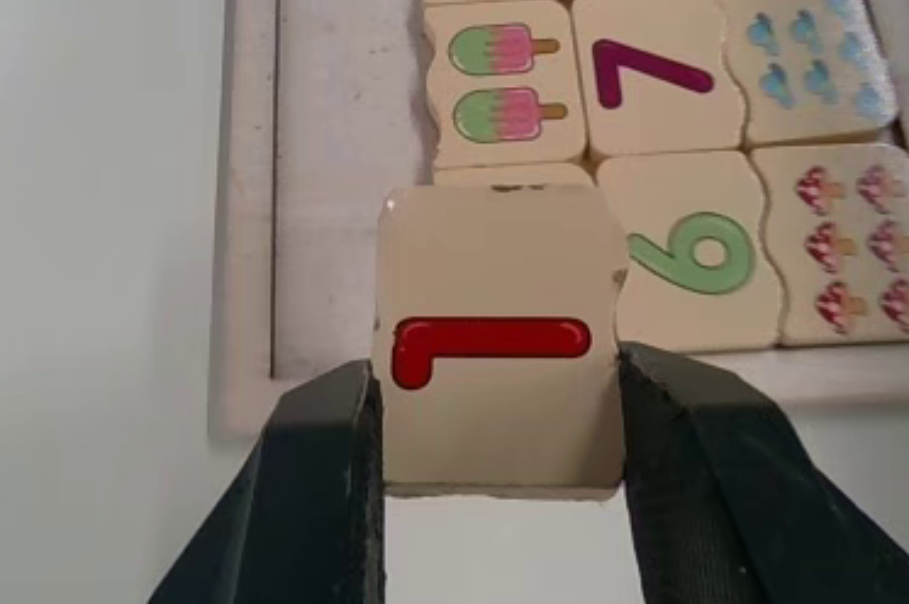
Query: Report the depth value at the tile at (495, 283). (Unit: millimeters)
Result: Roughly 101 millimeters
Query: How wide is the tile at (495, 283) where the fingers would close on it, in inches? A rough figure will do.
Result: Roughly 1 inch
